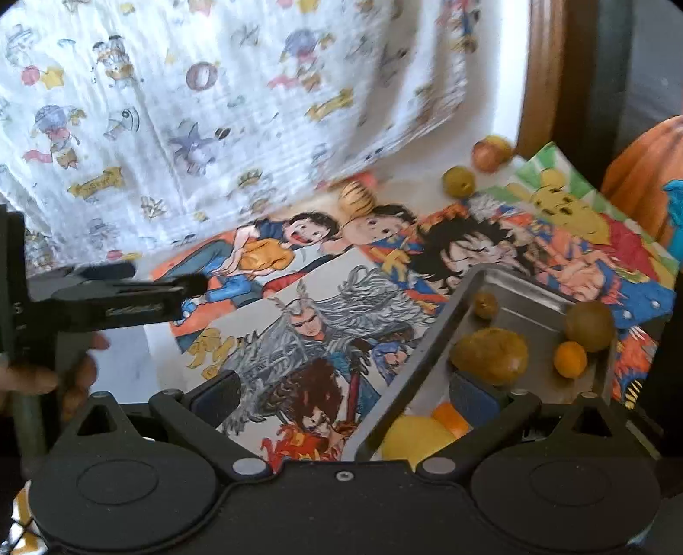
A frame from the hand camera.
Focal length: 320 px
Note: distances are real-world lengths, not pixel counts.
| distance from the spot at pixel <194, 136> to the spot at pixel <290, 223> | 0.192 m |
| distance from the spot at pixel <360, 340> to the spot at pixel <444, 187> | 0.314 m |
| distance from the spot at pixel <376, 441> to the spot at pixel <474, 45> | 0.651 m |
| the spot at pixel <290, 223> camera depth | 0.462 m |
| camera distance difference the spot at pixel <444, 187> vs the spot at pixel <600, 313> | 0.241 m |
| distance camera to the spot at pixel <474, 45> | 0.456 m |
| the spot at pixel <194, 136> camera distance | 0.316 m |
| the spot at pixel <360, 340> range from camera | 0.310 m |
